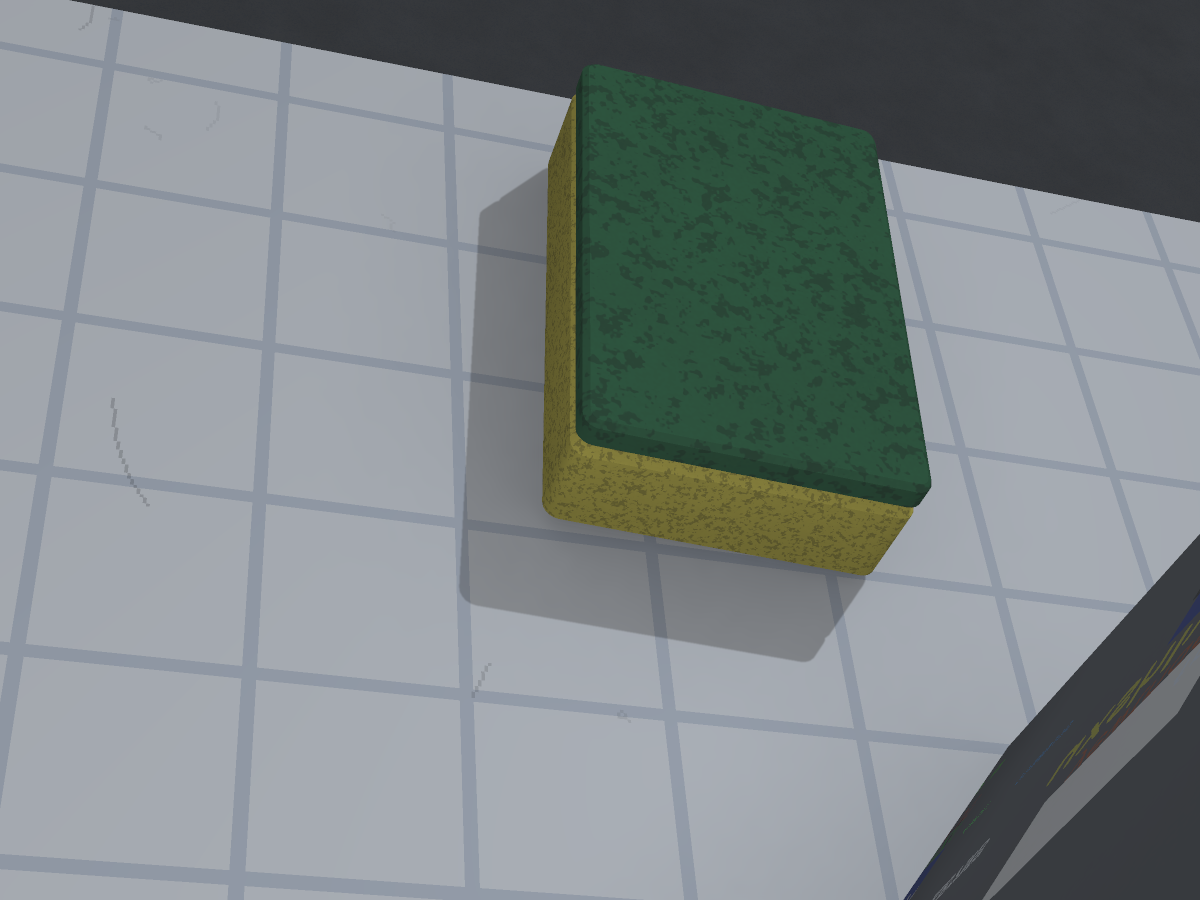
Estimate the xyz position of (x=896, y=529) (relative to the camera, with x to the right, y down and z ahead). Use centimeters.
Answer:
(4.9, 1.3, 30.0)

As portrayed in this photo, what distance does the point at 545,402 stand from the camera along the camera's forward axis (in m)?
0.312

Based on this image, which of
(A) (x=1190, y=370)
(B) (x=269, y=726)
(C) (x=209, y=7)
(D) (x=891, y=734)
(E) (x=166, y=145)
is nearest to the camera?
(B) (x=269, y=726)

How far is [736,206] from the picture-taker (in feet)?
1.064

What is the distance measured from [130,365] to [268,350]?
0.023 meters

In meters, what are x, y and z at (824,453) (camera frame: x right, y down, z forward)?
(0.036, 0.001, 0.290)

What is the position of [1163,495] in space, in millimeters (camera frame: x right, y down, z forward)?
(109, 9, 350)

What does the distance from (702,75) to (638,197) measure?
1199 millimetres

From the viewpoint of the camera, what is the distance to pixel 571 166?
0.330 meters

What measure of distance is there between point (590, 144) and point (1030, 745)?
132mm

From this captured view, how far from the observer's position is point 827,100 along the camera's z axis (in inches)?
59.69

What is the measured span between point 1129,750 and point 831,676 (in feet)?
0.433

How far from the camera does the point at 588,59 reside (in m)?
1.452

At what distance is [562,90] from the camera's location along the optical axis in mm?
1416

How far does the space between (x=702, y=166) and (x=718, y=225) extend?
0.015 metres

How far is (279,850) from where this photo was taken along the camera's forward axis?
9.72 inches

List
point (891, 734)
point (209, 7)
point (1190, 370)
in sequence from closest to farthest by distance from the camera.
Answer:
1. point (891, 734)
2. point (1190, 370)
3. point (209, 7)

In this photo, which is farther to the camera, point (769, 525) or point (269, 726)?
point (769, 525)

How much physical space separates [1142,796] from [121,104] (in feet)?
0.816

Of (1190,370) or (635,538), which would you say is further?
(1190,370)

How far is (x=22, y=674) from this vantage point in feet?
0.828

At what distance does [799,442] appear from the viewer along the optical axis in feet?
0.952

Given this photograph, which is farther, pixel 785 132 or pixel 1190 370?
pixel 1190 370
